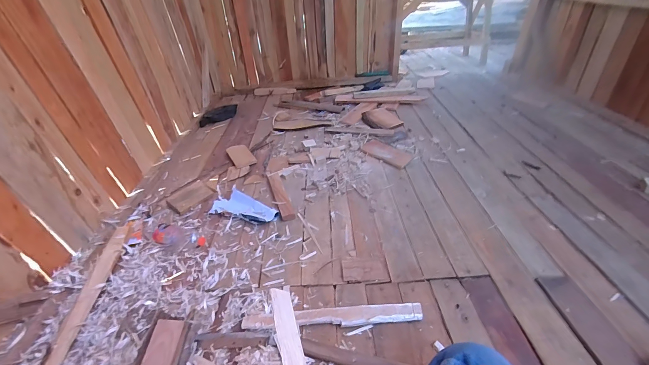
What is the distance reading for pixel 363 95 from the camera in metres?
1.836

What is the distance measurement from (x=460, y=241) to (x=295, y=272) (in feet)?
1.727

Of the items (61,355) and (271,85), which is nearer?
(61,355)

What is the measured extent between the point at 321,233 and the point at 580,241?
80.3cm

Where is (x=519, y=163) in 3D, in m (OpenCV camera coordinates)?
(0.813, -0.081, 1.230)

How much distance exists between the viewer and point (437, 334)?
709 millimetres

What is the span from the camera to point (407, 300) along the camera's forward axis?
782mm

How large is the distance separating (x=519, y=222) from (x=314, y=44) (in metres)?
1.728

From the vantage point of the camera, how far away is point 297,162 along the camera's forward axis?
133.8 centimetres

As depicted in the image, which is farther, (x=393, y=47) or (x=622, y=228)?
(x=393, y=47)

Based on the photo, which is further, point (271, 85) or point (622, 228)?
point (271, 85)

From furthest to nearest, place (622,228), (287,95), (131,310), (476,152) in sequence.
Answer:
1. (287,95)
2. (476,152)
3. (622,228)
4. (131,310)

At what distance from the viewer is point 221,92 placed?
7.278 ft

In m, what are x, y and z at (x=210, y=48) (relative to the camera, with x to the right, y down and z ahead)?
(-0.804, -0.942, 2.075)

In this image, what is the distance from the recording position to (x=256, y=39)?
2083 millimetres

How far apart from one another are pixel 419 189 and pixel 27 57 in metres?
1.303

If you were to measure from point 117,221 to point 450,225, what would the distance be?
1.164 metres

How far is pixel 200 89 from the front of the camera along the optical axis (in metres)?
1.946

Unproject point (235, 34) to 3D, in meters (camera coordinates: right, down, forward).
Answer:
(-0.620, -1.035, 2.061)

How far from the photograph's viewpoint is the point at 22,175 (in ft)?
2.522

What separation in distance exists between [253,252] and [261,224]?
11.7 centimetres

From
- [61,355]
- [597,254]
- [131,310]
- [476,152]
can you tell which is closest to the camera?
[61,355]

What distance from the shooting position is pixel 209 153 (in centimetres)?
149.9
